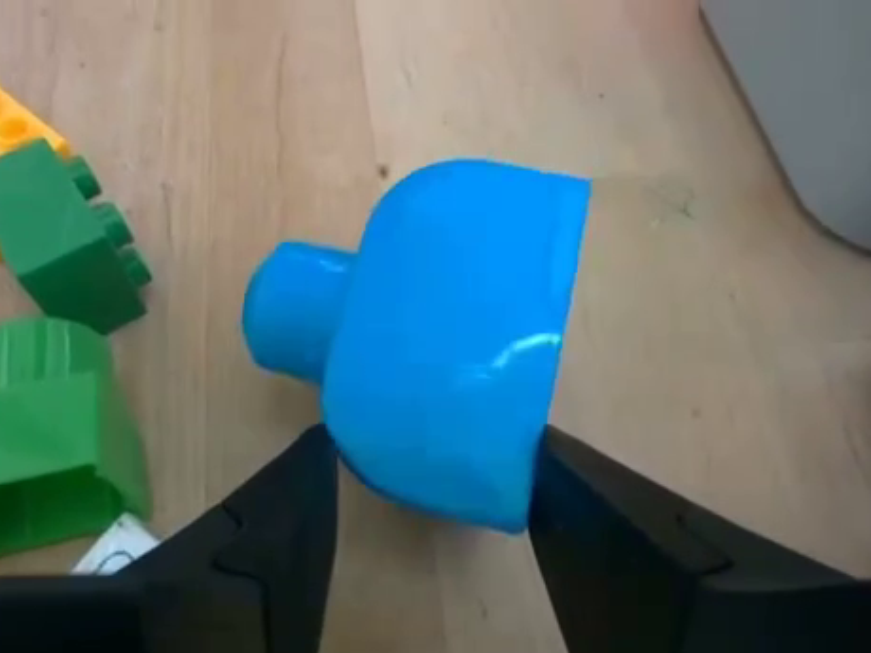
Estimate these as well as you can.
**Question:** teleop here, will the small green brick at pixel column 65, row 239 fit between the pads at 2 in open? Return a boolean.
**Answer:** true

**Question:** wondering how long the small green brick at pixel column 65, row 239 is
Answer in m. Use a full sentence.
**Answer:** The actual length of the small green brick at pixel column 65, row 239 is close to 0.043 m.

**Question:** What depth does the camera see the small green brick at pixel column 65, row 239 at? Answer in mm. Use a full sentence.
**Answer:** The small green brick at pixel column 65, row 239 is at a depth of 121 mm.

